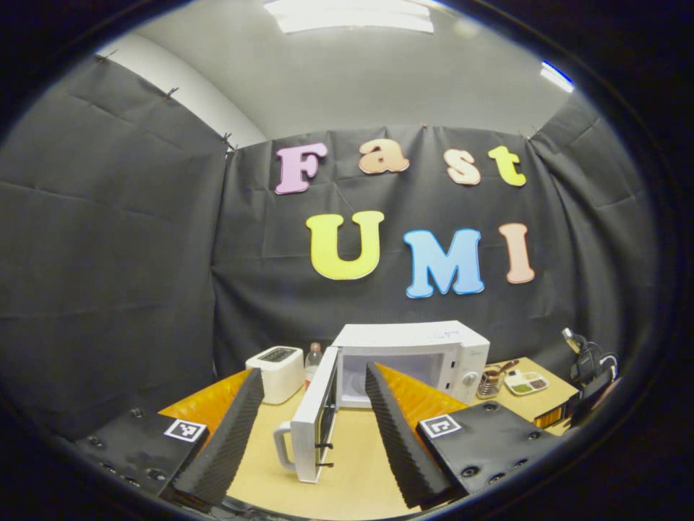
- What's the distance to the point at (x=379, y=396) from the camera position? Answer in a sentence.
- The distance from the camera to the point at (x=379, y=396) is 10.8 centimeters.
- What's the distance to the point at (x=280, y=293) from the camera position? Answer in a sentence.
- The distance from the camera to the point at (x=280, y=293) is 97.7 centimeters.
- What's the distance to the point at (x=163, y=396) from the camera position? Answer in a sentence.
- The distance from the camera to the point at (x=163, y=396) is 53.5 centimeters.
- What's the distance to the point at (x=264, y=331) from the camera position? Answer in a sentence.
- The distance from the camera to the point at (x=264, y=331) is 95.7 centimeters.
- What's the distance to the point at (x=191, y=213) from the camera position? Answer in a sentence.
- The distance from the camera to the point at (x=191, y=213) is 90.0 centimeters.
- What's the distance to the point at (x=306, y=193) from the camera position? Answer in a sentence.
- The distance from the camera to the point at (x=306, y=193) is 109.3 centimeters.
